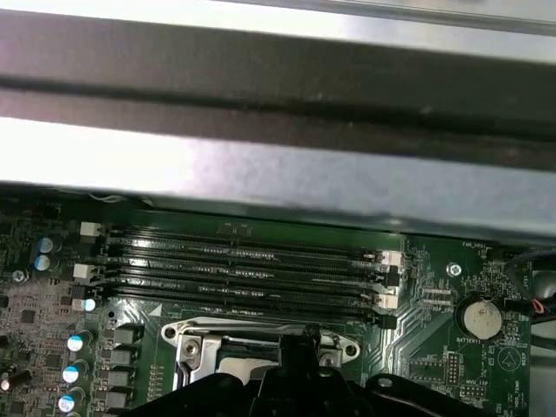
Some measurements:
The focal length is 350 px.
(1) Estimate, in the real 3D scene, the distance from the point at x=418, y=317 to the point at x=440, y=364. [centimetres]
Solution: That's roughly 2.7 centimetres.
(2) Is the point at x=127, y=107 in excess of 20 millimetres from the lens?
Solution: Yes.
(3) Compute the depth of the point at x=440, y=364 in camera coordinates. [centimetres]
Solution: The point at x=440, y=364 sits about 18.1 centimetres away.
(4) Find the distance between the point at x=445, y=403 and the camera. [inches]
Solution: About 3.7 inches.
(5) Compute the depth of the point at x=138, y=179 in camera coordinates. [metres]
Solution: Roughly 0.036 metres from the viewpoint.
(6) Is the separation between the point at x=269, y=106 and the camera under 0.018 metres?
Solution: No.
